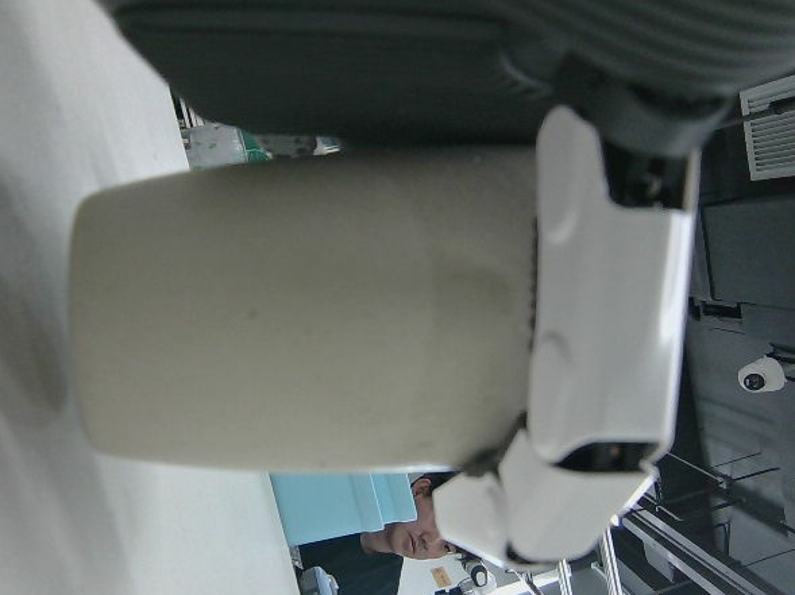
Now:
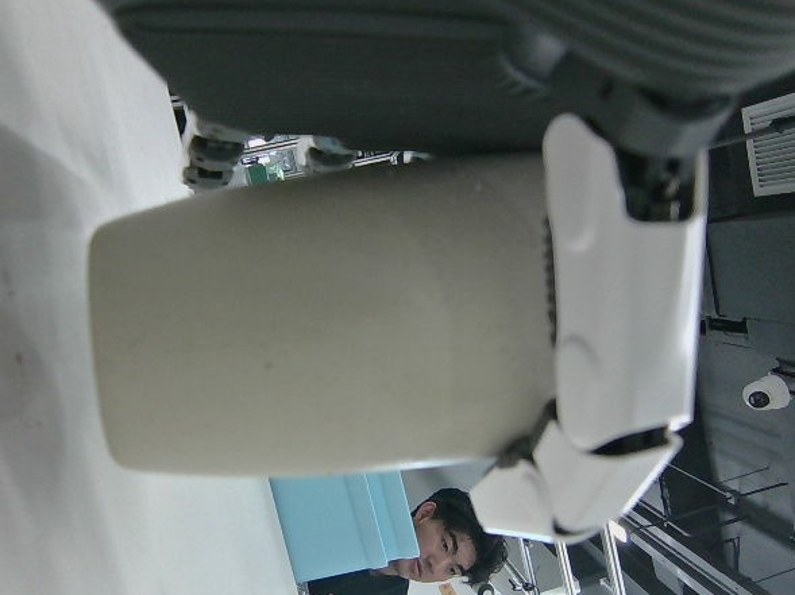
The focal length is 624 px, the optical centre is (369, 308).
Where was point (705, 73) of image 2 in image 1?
on the gripper
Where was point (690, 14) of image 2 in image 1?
on the gripper
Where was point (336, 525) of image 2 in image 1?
[331, 490]
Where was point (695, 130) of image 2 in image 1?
on the gripper
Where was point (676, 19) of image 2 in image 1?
on the gripper
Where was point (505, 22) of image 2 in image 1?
on the gripper
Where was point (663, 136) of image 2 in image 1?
on the gripper
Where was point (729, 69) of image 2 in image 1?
on the gripper
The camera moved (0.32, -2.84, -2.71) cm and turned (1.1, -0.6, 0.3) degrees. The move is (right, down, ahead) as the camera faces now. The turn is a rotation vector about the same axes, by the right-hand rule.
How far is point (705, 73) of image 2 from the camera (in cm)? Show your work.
In image 1: it moves with the camera, so can't triangulate
Depth by eye ~ 7.2 cm
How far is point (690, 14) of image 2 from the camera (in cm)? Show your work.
In image 1: it moves with the camera, so can't triangulate
Depth by eye ~ 6.8 cm
